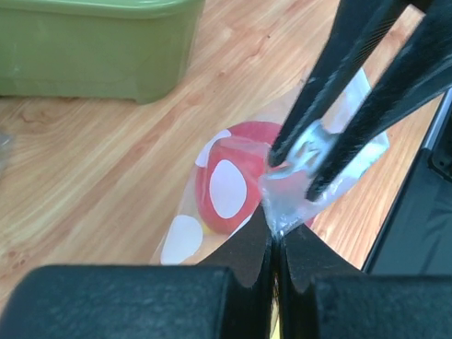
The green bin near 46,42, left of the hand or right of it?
Left
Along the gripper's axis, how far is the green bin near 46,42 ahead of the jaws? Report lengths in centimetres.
15.0 centimeters
